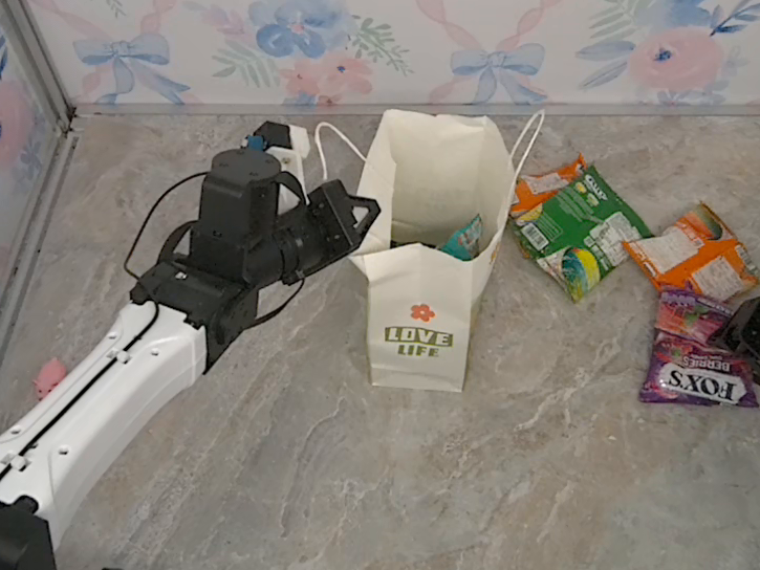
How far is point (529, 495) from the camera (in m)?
0.861
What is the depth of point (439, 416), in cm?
91.9
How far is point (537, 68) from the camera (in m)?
1.227
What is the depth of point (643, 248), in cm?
102.6
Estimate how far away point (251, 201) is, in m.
0.624
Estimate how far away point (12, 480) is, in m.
0.440
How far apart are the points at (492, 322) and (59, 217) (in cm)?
62.5
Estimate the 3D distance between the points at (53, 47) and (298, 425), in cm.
68.2
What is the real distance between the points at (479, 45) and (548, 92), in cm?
15.6
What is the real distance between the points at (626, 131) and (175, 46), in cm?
70.0
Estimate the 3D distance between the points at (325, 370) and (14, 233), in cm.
53.5
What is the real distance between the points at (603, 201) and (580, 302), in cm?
14.9
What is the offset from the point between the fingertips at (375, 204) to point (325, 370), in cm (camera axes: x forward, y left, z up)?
13.9, 6.4, -20.4
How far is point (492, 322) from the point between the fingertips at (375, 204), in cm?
28.1
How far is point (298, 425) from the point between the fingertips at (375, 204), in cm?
29.4
